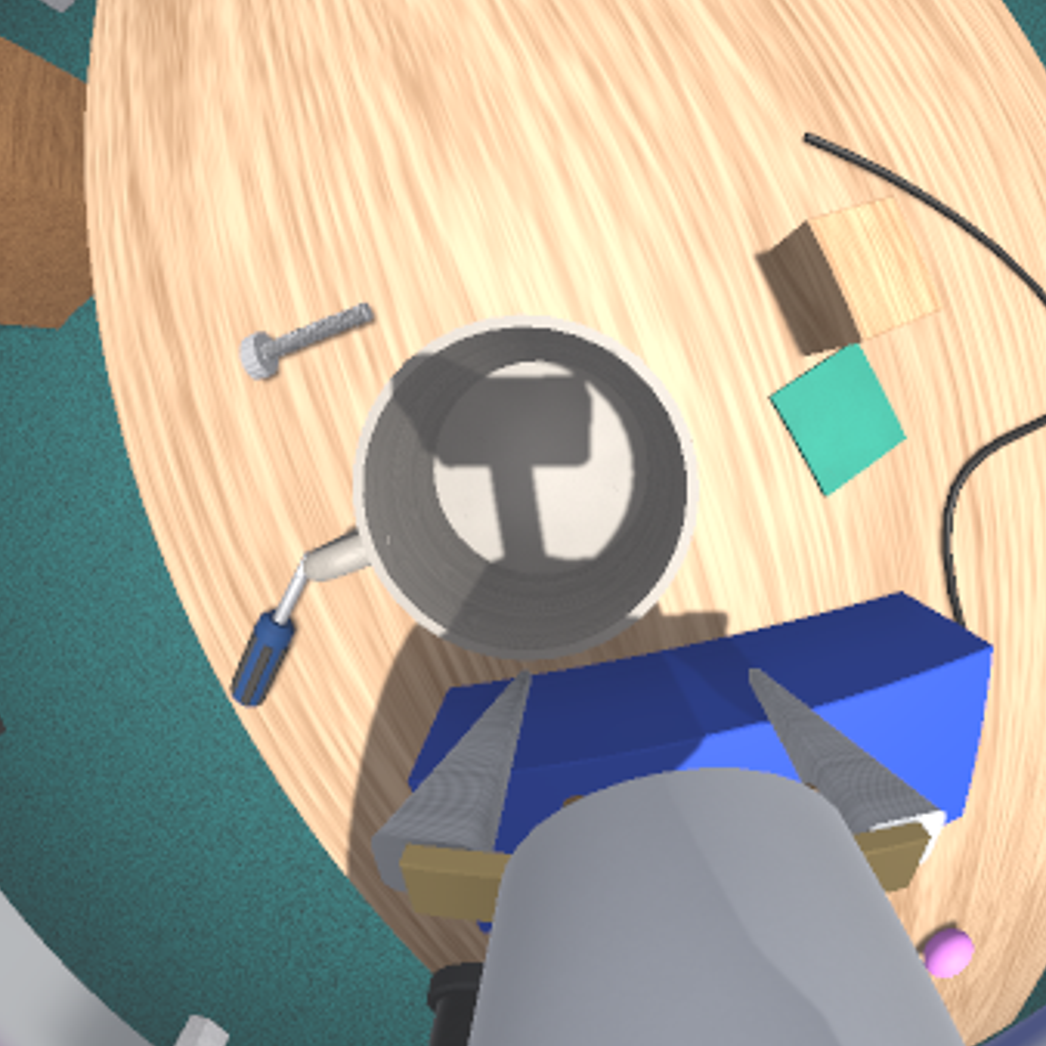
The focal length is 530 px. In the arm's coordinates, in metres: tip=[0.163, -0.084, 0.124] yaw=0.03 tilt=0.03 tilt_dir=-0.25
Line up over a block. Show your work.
Block: at (852, 276)
Where the gripper would land: (625, 614)
Error right in the picture ≈ 0.068 m
Error up in the picture ≈ 0.127 m
Picture right, in the arm's axes = (cos(yaw), sin(yaw)) = (cos(0.03), sin(0.03)) = (1.000, 0.030)
Picture up, in the arm's axes = (-sin(yaw), cos(yaw)) = (-0.030, 1.000)
Move = error right × picture right + error up × picture up = 0.068 × (1.000, 0.030) + 0.127 × (-0.030, 1.000) = (0.064, 0.129) m
New position = tip + move = (0.163, -0.084) + (0.064, 0.129) = (0.227, 0.045) m
Length of the move = √(0.064² + 0.129²) = 0.144 m
Lined up before the move (within 0.02 m)? 0.144 ≥ 0.02, so no
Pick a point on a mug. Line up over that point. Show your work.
Mug: at (521, 490)
Where the gripper would land: (625, 614)
Error right in the picture ≈ -0.040 m
Error up in the picture ≈ 0.051 m
Picture right, in the arm's axes = (cos(yaw), sin(yaw)) = (cos(0.03), sin(0.03)) = (1.000, 0.030)
Picture up, in the arm's axes = (-sin(yaw), cos(yaw)) = (-0.030, 1.000)
Move = error right × picture right + error up × picture up = -0.040 × (1.000, 0.030) + 0.051 × (-0.030, 1.000) = (-0.042, 0.050) m
New position = tip + move = (0.163, -0.084) + (-0.042, 0.050) = (0.121, -0.034) m
Length of the move = √((-0.042)² + 0.050²) = 0.065 m
Lined up before the move (within 0.02 m)? 0.065 ≥ 0.02, so no
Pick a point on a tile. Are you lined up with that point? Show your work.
Tile: at (840, 419)
Where the gripper would land: (625, 614)
Error right in the picture ≈ 0.086 m
Error up in the picture ≈ 0.081 m
Picture right, in the arm's axes = (cos(yaw), sin(yaw)) = (cos(0.03), sin(0.03)) = (1.000, 0.030)
Picture up, in the arm's axes = (-sin(yaw), cos(yaw)) = (-0.030, 1.000)
Move = error right × picture right + error up × picture up = 0.086 × (1.000, 0.030) + 0.081 × (-0.030, 1.000) = (0.084, 0.084) m
New position = tip + move = (0.163, -0.084) + (0.084, 0.084) = (0.247, 0.000) m
Length of the move = √(0.084² + 0.084²) = 0.119 m
Lined up (within 0.02 m)? 0.119 ≥ 0.02, so no
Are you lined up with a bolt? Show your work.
Bolt: at (267, 351)
Where the gripper would land: (625, 614)
Error right in the picture ≈ -0.143 m
Error up in the picture ≈ 0.111 m
Picture right, in the arm's axes = (cos(yaw), sin(yaw)) = (cos(0.03), sin(0.03)) = (1.000, 0.030)
Picture up, in the arm's axes = (-sin(yaw), cos(yaw)) = (-0.030, 1.000)
Move = error right × picture right + error up × picture up = -0.143 × (1.000, 0.030) + 0.111 × (-0.030, 1.000) = (-0.146, 0.107) m
New position = tip + move = (0.163, -0.084) + (-0.146, 0.107) = (0.017, 0.023) m
Length of the move = √((-0.146)² + 0.107²) = 0.181 m
Lined up (within 0.02 m)? 0.181 ≥ 0.02, so no
